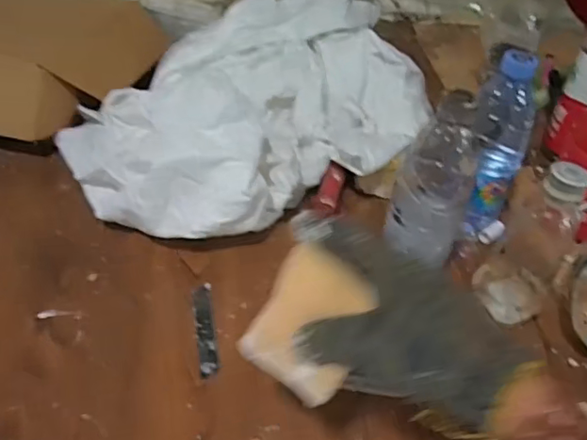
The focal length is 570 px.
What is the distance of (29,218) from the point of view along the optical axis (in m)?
0.59

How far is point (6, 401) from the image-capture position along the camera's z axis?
43.6 cm

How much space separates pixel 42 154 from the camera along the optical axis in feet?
2.17

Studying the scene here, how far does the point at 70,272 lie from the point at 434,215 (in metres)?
0.35

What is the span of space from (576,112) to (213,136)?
1.360 feet

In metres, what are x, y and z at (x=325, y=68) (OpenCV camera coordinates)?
(0.041, -0.194, 0.723)

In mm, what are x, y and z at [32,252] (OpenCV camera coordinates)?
(-257, 32, 561)

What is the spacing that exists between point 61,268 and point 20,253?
0.05m

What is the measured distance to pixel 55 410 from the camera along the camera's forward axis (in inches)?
17.11

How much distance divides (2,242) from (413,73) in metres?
0.53

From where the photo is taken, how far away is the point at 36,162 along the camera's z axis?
657 millimetres

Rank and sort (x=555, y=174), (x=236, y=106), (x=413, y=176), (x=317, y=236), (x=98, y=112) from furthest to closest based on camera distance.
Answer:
(x=98, y=112) > (x=236, y=106) > (x=413, y=176) > (x=555, y=174) > (x=317, y=236)

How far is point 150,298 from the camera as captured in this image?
52.3 cm

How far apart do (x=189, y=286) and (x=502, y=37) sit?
2.056ft

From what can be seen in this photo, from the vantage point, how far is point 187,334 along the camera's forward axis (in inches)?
19.49

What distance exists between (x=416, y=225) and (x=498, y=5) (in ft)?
2.48

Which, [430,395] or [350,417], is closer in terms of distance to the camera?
[430,395]

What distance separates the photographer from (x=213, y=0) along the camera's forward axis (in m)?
0.82

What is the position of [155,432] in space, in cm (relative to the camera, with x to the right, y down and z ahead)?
(-10.4, 16.1, 43.0)

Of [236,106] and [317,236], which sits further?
[236,106]

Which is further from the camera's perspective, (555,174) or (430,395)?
(555,174)

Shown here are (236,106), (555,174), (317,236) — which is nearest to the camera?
(317,236)

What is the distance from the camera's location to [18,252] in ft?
1.84
